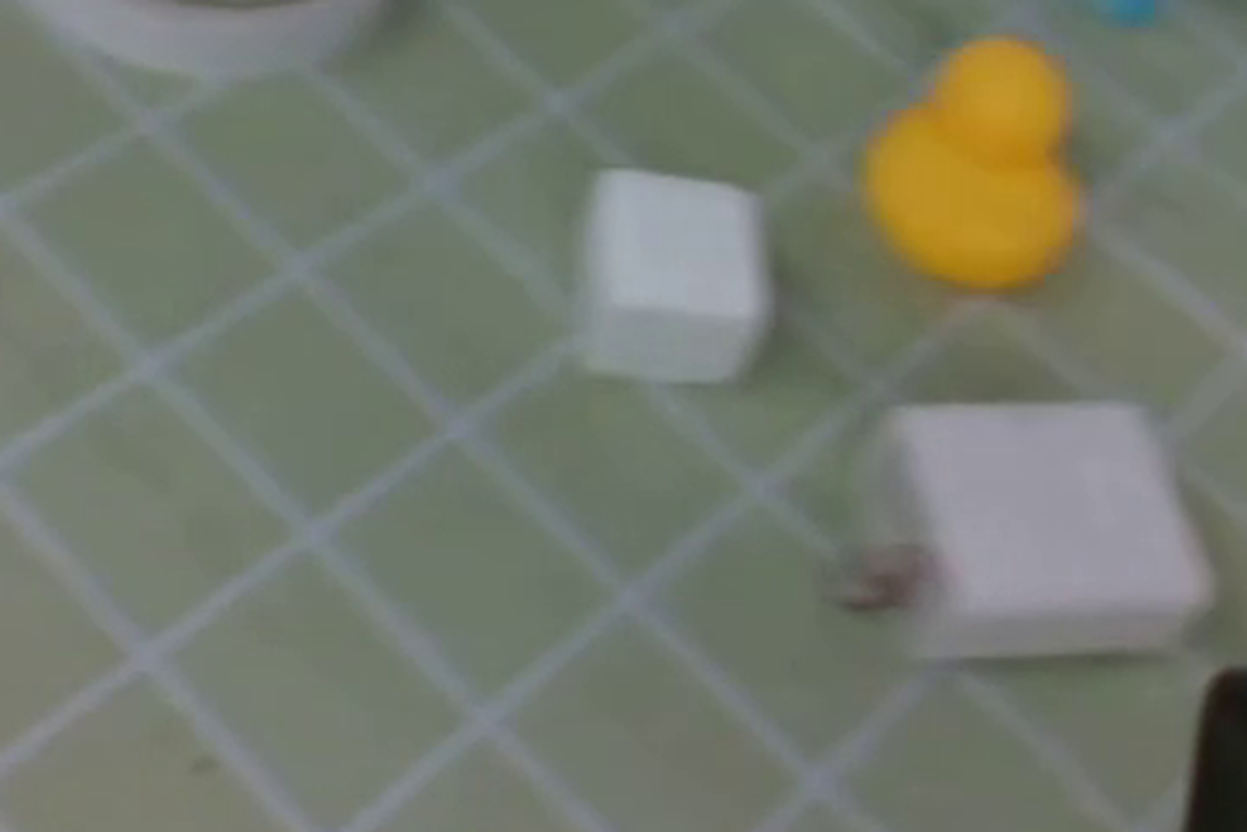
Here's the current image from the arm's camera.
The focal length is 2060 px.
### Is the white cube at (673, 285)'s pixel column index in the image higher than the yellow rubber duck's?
No

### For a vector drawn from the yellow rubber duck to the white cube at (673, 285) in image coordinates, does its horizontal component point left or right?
Left

